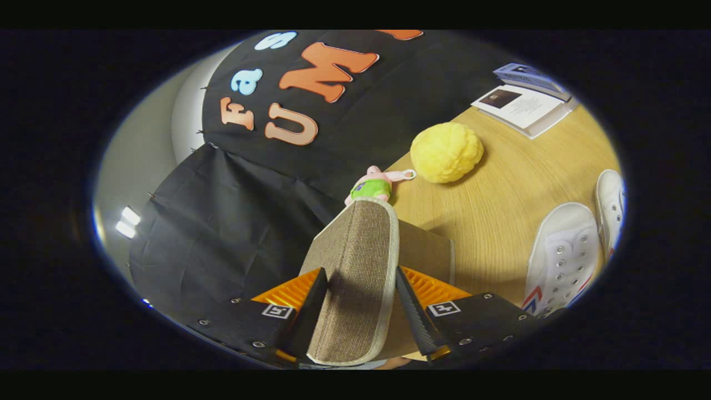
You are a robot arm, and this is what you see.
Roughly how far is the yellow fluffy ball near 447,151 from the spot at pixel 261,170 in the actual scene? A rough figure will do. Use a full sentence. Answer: The real-world distance between the yellow fluffy ball near 447,151 and the spot at pixel 261,170 is approximately 1056 mm.
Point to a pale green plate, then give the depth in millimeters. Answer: I'd need a view that shows the pale green plate, and this one doesn't.
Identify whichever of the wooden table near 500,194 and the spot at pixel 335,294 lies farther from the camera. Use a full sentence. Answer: Between the wooden table near 500,194 and the spot at pixel 335,294, the one lying at greater depth is the wooden table near 500,194.
